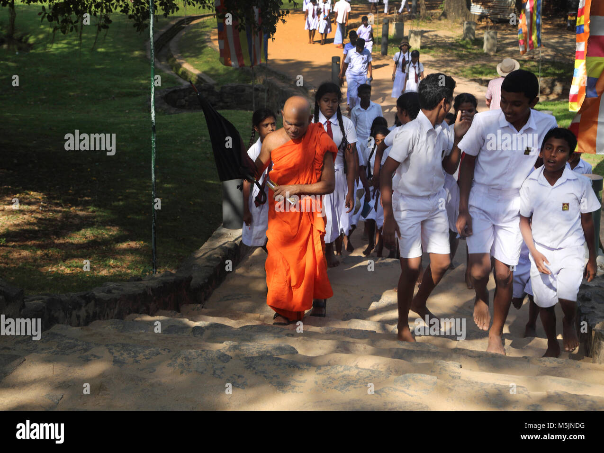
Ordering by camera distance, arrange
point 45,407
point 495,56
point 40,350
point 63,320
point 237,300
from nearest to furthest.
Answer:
point 45,407 → point 40,350 → point 63,320 → point 237,300 → point 495,56

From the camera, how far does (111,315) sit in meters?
4.83

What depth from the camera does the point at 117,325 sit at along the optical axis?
4387mm

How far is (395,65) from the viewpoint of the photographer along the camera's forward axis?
51.3ft

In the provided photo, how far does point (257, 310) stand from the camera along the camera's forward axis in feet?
19.4

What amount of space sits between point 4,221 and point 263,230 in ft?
12.3

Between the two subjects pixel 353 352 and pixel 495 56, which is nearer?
pixel 353 352

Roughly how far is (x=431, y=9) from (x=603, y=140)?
2521 cm

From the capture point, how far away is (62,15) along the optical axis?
9.40 metres

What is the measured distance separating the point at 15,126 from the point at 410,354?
1212 cm

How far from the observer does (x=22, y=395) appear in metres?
2.70

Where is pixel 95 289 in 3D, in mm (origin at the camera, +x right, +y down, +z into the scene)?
(-1695, 520, 4948)

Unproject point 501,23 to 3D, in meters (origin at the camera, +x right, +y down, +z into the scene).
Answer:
(9.14, -9.26, 27.57)

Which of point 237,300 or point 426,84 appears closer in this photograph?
point 426,84

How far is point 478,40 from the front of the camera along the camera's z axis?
82.1ft

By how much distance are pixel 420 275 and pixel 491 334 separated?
188cm

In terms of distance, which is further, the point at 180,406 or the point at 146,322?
the point at 146,322

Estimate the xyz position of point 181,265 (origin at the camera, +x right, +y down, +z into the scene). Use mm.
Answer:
(-1390, 444, 6926)

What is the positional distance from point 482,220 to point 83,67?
21961 mm

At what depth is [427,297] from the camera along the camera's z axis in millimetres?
5108

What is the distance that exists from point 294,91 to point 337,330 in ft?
44.3

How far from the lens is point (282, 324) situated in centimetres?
525

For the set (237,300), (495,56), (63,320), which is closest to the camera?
(63,320)
